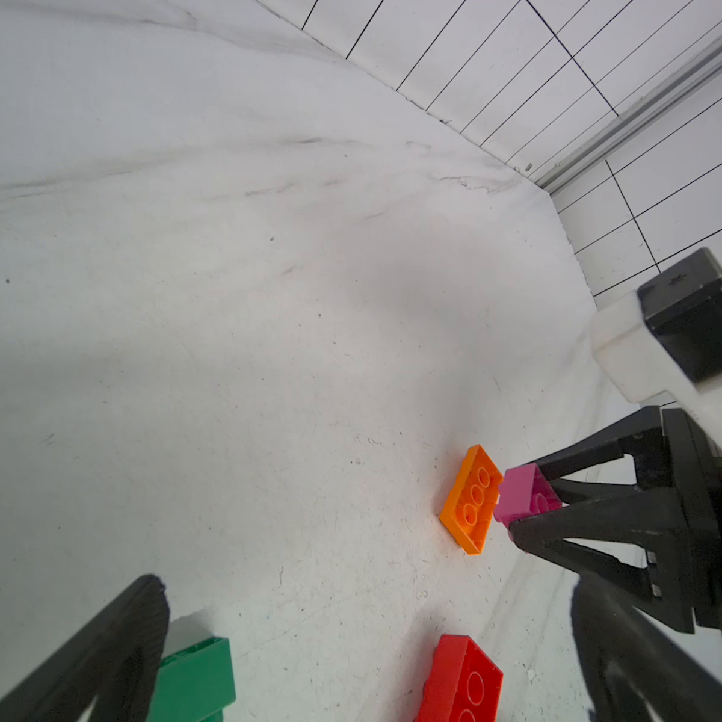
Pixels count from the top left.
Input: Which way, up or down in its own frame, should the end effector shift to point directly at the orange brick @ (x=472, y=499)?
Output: Down
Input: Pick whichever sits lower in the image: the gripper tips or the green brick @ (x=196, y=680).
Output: The green brick @ (x=196, y=680)
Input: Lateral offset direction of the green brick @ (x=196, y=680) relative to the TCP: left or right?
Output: Left
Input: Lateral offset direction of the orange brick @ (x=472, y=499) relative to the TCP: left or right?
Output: Right
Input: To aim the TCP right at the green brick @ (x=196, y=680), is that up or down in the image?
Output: Down
